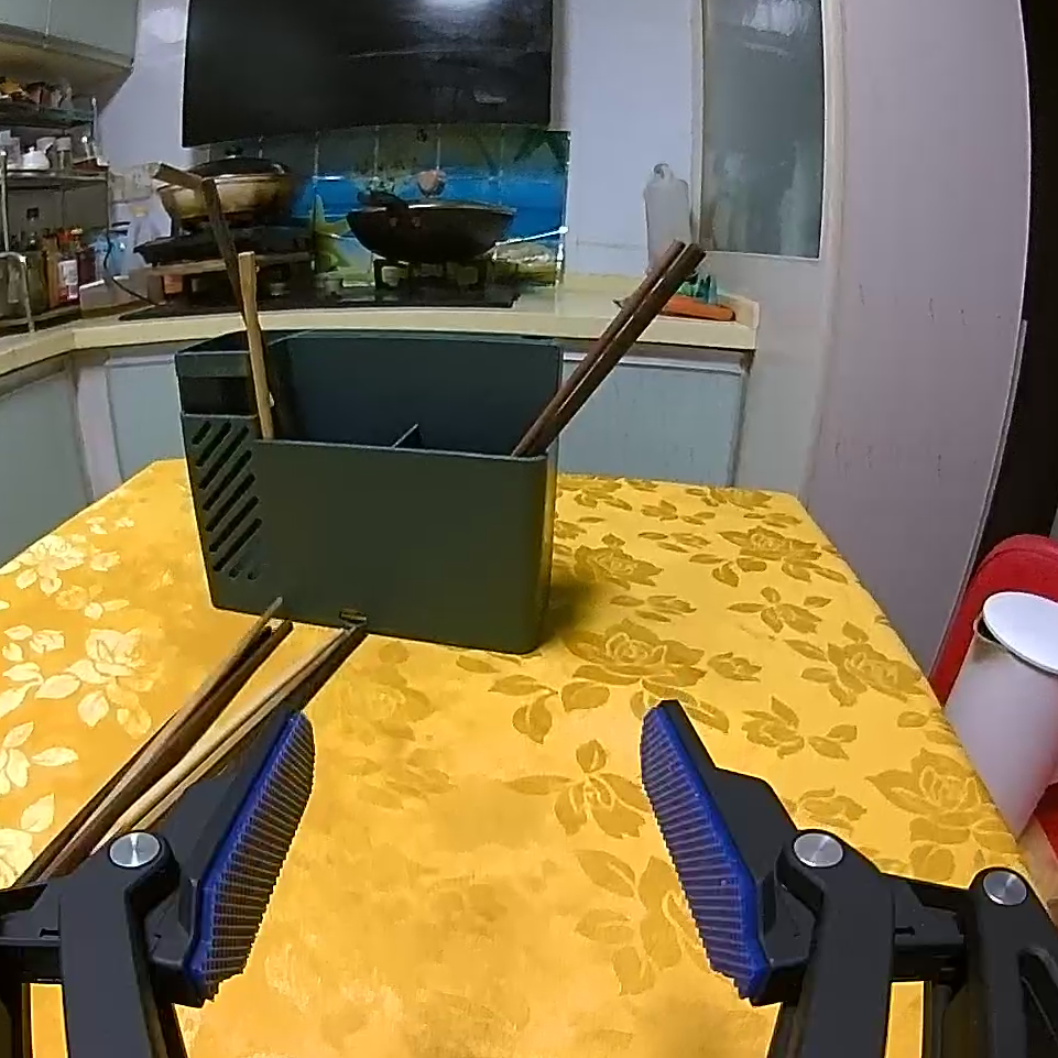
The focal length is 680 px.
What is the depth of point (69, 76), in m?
1.126
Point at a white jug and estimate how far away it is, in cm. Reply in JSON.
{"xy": [1043, 672], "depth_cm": 38.2}
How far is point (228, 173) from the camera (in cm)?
110.8
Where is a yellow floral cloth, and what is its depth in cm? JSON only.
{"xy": [480, 1039], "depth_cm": 17.4}
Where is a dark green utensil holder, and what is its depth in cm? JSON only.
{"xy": [388, 508], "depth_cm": 34.9}
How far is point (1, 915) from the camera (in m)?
0.063
